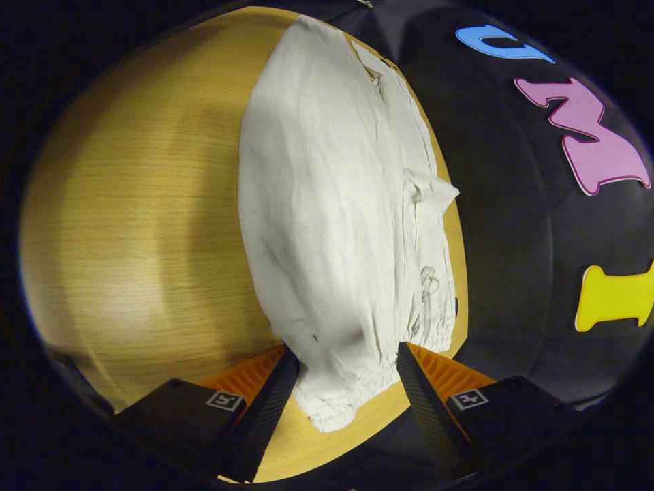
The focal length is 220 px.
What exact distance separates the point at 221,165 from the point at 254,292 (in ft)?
0.307

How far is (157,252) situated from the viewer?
9.0 cm

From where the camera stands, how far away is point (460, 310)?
38.6 centimetres

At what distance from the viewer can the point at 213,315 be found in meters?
0.106

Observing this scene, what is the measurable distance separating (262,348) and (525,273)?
50.1cm

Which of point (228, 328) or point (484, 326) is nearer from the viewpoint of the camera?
point (228, 328)

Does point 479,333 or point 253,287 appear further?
point 479,333

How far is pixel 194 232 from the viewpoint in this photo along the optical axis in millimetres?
106

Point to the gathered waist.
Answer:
[342, 393]

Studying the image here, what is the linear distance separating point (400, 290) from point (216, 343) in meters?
0.183

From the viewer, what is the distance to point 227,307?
11.2 cm

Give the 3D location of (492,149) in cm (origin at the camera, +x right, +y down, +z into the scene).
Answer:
(38.4, -26.4, 36.3)

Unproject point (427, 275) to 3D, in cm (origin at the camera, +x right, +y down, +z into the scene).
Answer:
(14.1, 4.8, 28.3)

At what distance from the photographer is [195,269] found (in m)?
0.104

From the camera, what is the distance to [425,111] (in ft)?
1.683

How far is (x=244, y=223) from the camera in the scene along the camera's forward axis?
127 millimetres

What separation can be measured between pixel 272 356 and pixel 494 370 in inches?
22.00

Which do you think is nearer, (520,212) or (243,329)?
(243,329)
